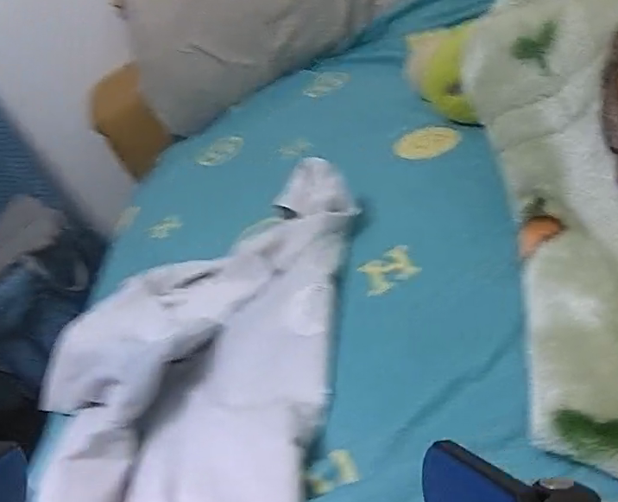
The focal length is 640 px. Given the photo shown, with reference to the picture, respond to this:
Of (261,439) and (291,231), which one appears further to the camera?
(291,231)

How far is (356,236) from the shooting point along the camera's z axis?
1.862ft

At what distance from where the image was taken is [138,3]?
1.116 meters

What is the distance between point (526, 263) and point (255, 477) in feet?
0.707

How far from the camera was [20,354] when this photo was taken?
3.528ft

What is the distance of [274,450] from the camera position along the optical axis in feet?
1.199

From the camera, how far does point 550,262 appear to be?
369 millimetres

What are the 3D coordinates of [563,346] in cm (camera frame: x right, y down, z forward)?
(13.1, 4.6, 30.7)

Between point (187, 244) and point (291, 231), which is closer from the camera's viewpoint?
point (291, 231)

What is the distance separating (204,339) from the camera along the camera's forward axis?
1.602 feet

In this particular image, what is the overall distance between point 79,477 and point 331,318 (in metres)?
0.220

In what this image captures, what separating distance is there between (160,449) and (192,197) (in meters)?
0.517

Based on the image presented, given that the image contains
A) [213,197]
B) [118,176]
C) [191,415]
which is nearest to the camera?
[191,415]

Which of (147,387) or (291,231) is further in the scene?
(291,231)

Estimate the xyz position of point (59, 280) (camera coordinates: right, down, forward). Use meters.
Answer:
(-0.448, 0.050, 1.094)

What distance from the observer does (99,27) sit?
123.3 centimetres

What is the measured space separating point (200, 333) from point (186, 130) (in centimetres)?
74.4

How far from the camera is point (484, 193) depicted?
525mm

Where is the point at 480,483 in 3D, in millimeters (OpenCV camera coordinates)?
(31, 39, 103)

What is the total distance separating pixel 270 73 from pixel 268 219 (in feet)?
1.577

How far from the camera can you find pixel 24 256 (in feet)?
3.509

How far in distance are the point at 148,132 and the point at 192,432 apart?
0.887 meters

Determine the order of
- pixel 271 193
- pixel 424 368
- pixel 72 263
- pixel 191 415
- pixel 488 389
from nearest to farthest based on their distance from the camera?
pixel 488 389 → pixel 424 368 → pixel 191 415 → pixel 271 193 → pixel 72 263
